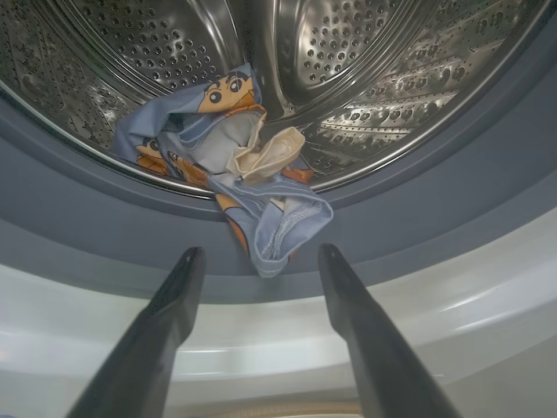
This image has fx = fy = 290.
Operator: is the camera less than 0.066 metres away from pixel column 64, row 147
Answer yes or no.
Robot: no
Operator: how far away is pixel column 534, row 103 from the camera in this shot
Robot: 0.134 metres
Operator: Give me the difference in range between pixel column 108, row 168 and pixel column 14, row 118, the first being farther.
Robot: 0.038 metres
